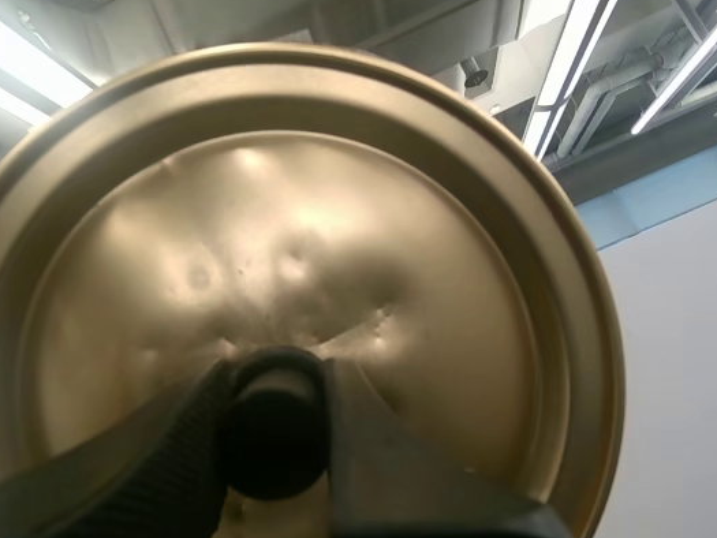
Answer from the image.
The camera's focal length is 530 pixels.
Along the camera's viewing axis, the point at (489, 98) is 3.79 m out.
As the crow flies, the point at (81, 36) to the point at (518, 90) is 2.90 m.
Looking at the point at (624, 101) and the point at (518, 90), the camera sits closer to the point at (518, 90).
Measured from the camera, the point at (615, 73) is 4.26 m away.
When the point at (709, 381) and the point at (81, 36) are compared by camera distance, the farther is the point at (81, 36).
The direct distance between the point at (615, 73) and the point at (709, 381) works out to 4.53 m.
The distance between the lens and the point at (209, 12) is 1.83 m.
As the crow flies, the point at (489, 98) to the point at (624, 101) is 1.83 m.
